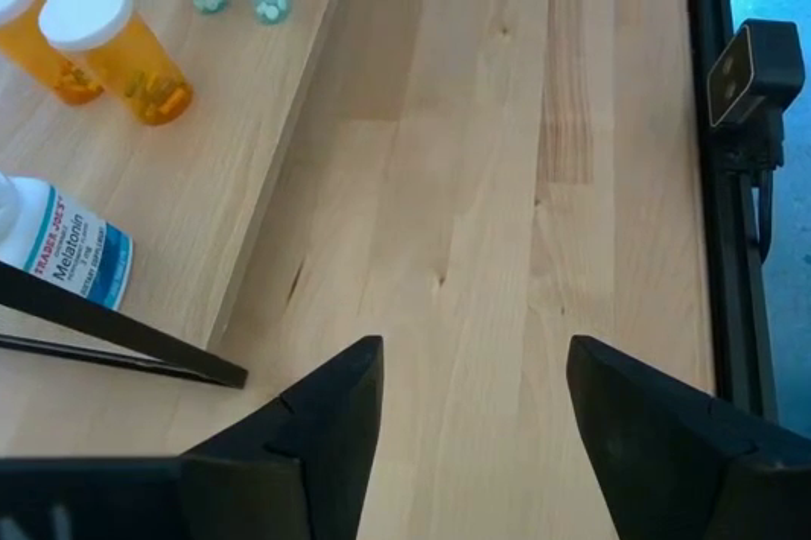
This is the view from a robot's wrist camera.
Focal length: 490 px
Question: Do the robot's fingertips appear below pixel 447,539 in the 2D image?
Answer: No.

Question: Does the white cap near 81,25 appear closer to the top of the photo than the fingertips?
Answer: Yes.

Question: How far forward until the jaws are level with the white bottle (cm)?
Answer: Close to 9.3 cm.

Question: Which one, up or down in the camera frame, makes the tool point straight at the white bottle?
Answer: Up.

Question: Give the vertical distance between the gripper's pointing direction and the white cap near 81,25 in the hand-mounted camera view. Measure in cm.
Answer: About 9.2 cm up.

